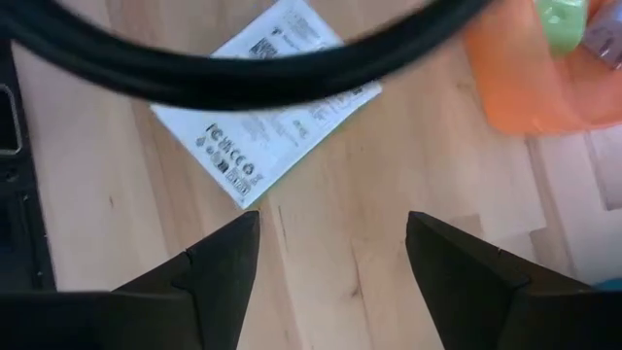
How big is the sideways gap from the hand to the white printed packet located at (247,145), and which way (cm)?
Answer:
It comes to 4.8 centimetres to the left.
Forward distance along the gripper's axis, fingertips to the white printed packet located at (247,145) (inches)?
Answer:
3.5 inches more.
